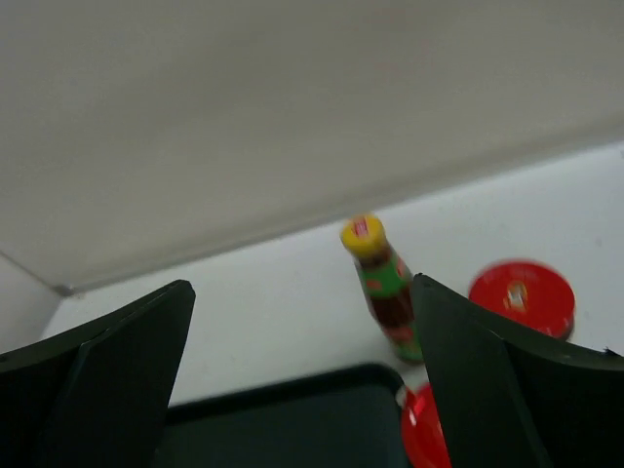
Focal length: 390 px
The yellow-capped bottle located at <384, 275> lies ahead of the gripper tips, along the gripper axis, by 8.9 cm.
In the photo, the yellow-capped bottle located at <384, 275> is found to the right of the gripper.
